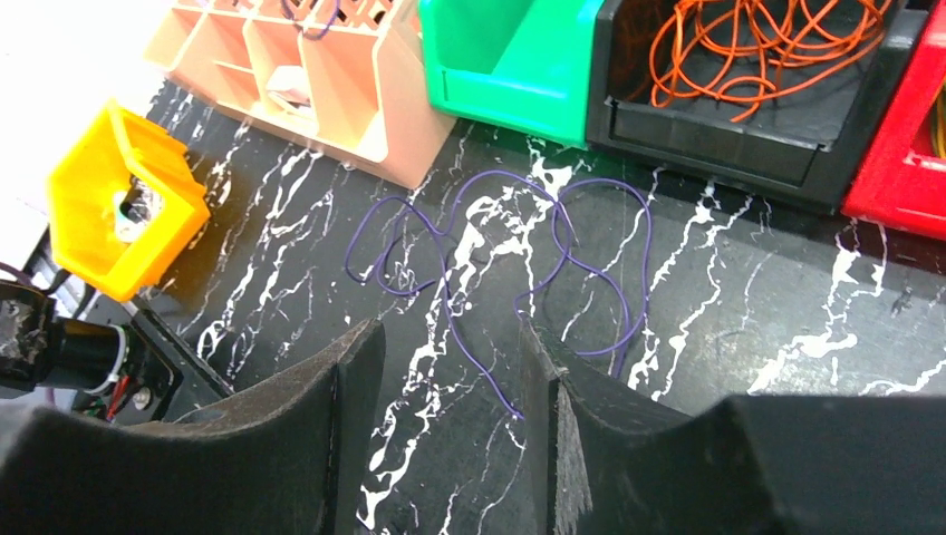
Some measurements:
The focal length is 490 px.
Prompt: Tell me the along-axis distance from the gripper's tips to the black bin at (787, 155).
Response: 83 mm.

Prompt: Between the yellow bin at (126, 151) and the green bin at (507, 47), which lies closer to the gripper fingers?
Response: The green bin.

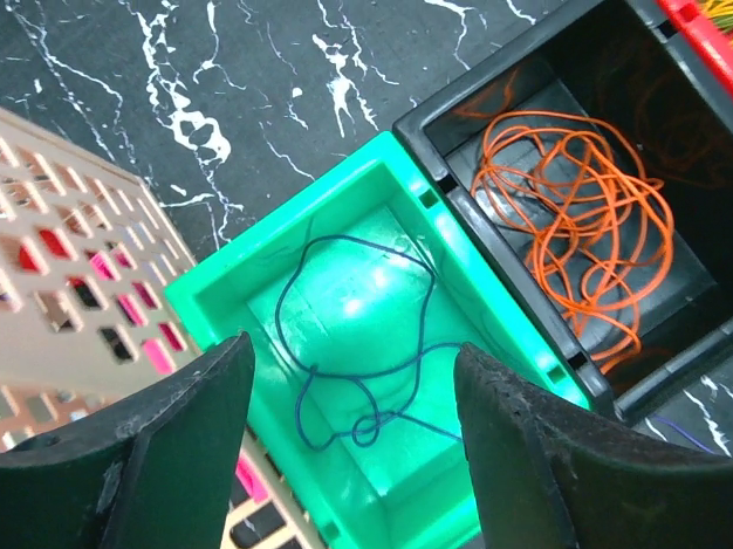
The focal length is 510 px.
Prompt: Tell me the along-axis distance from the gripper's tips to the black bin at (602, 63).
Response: 159 mm.

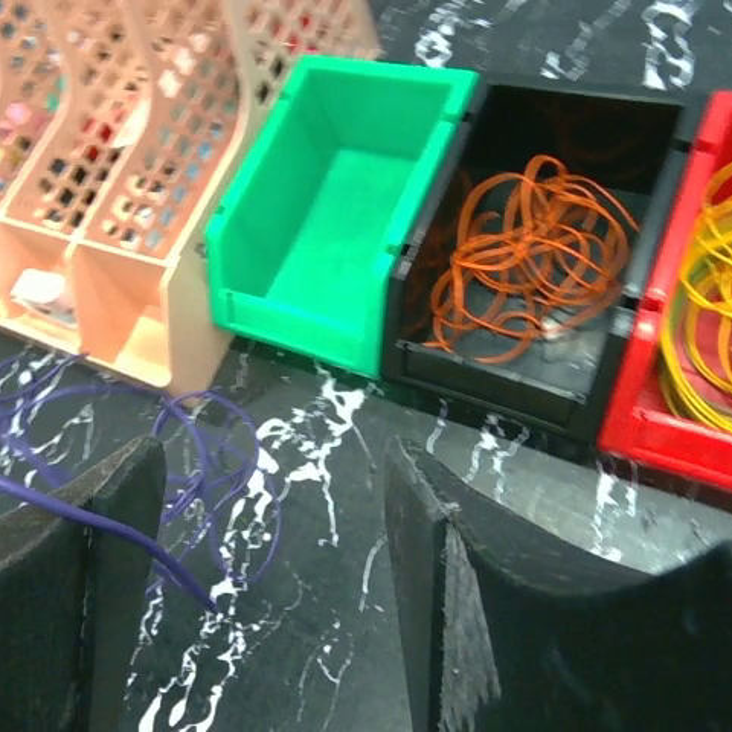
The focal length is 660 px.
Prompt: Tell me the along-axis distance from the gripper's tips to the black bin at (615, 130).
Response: 250 mm.

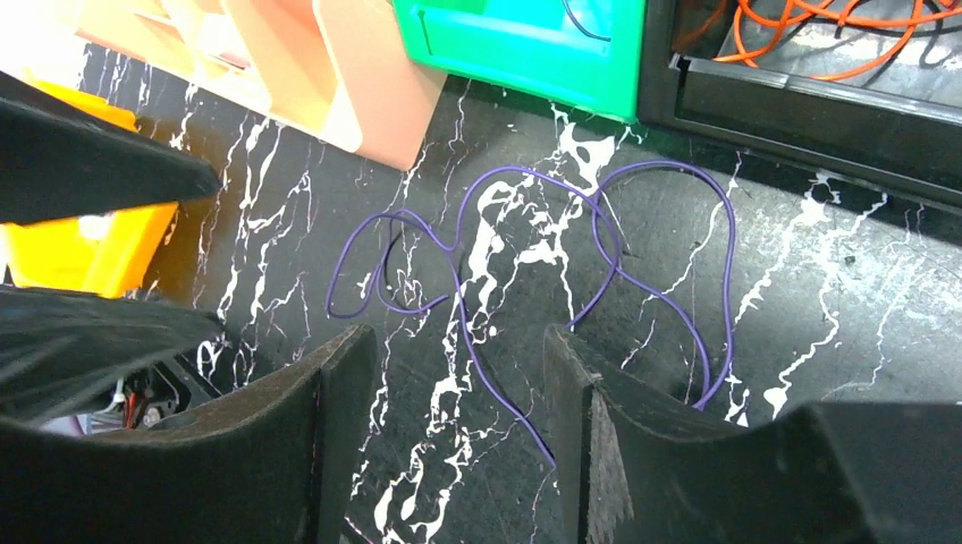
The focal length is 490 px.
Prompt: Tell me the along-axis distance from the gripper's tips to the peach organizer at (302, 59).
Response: 200 mm.

